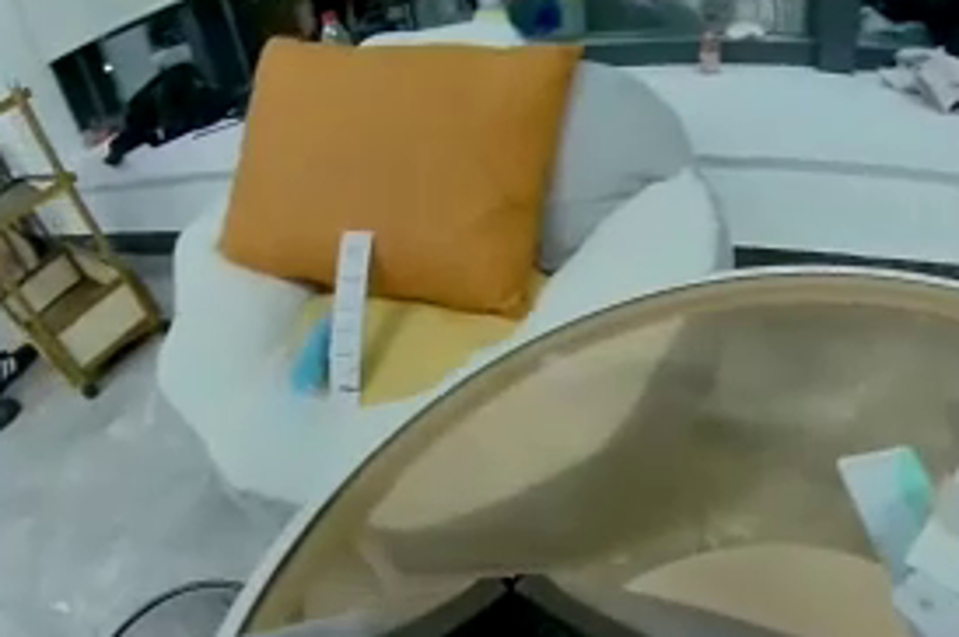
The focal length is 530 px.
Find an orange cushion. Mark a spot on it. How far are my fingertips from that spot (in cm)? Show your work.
Where the fingertips would meet: at (486, 572), depth ≈ 10.7 cm
Orange cushion: at (432, 148), depth ≈ 66.4 cm
Ahead = object depth − fingertip depth = 66.4 − 10.7 = 55.7 cm
Right of the fingertips ≈ -10.6 cm
Down from the fingertips ≈ -28.2 cm
Total distance = √(ahead² + right² + down²) = √(55.7² + (-10.6)² + (-28.2)²) = 63.3 cm
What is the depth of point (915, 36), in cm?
93.0
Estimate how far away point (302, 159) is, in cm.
71.6
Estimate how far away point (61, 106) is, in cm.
165.1
